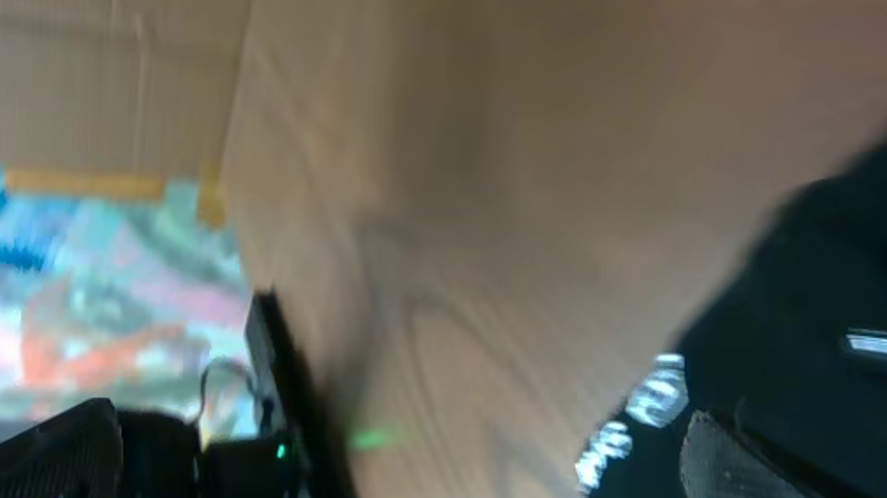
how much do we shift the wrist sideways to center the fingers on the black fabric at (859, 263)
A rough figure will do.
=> 9 centimeters right.
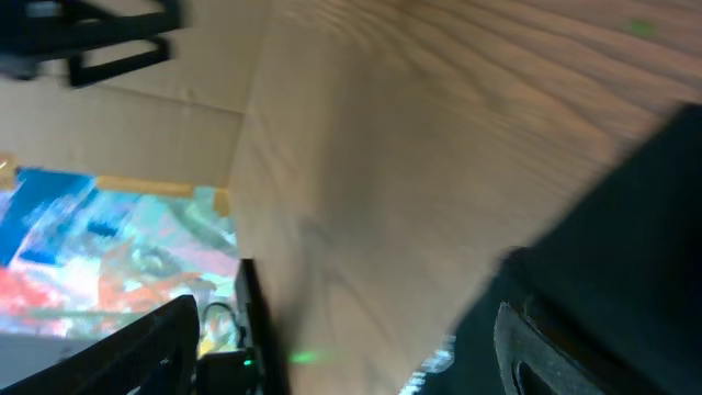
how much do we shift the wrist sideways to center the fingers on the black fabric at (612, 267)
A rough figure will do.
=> 9 centimeters right.
